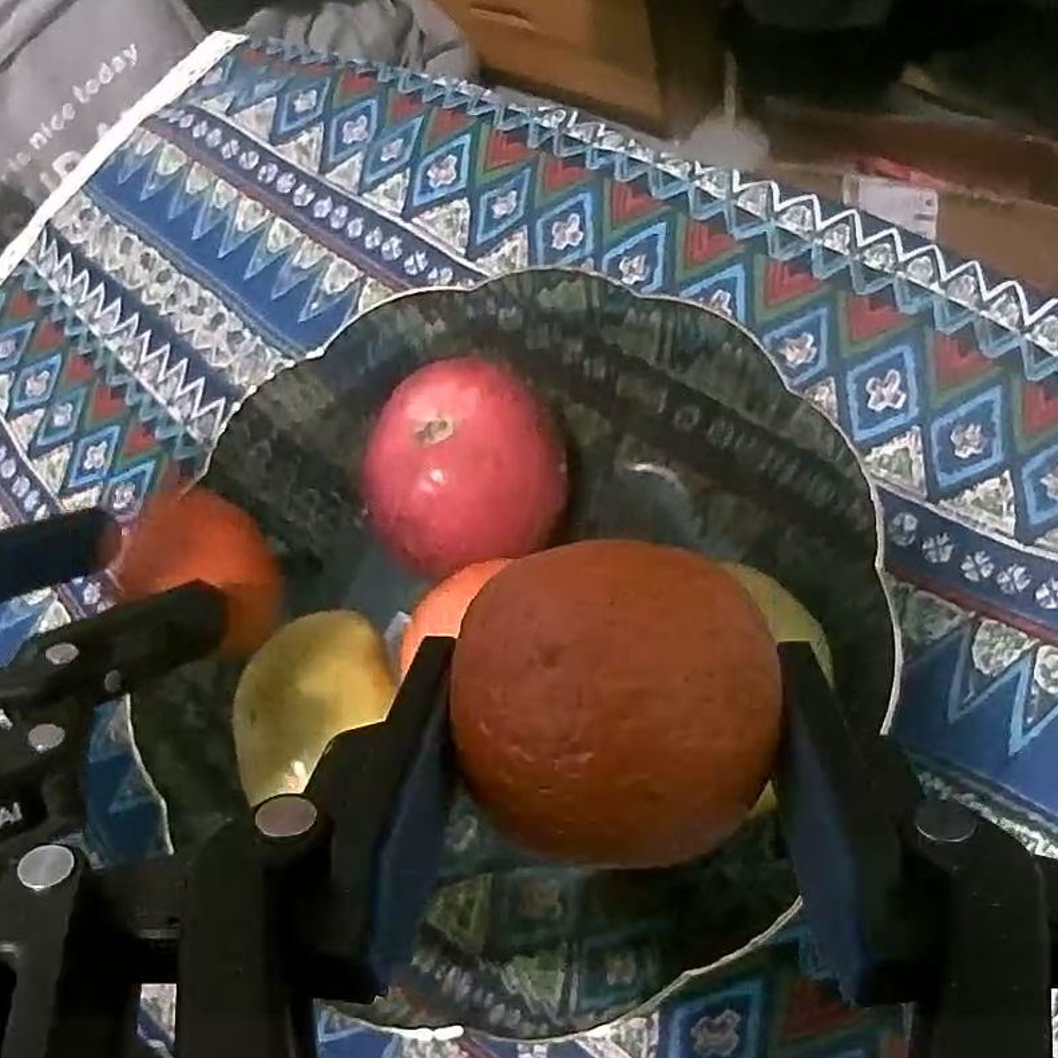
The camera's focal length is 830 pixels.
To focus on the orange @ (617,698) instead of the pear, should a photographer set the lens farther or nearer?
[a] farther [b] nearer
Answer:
[b]
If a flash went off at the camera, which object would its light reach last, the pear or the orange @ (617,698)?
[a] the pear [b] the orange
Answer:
[a]
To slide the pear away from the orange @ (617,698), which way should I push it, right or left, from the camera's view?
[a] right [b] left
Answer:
[b]
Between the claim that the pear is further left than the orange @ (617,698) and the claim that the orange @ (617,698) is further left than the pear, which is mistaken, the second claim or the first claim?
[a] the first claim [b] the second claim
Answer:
[b]
